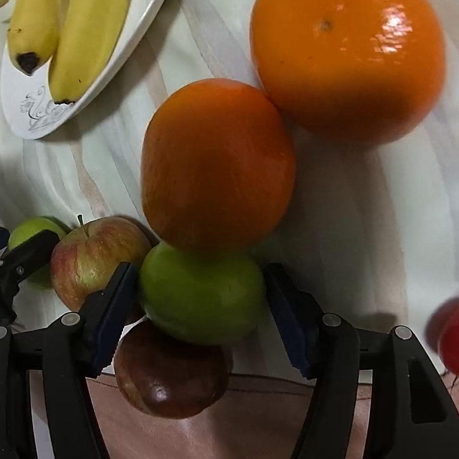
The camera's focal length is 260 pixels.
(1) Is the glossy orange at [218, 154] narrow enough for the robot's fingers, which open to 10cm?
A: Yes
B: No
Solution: A
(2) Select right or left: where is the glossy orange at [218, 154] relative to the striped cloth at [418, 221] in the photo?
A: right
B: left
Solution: B
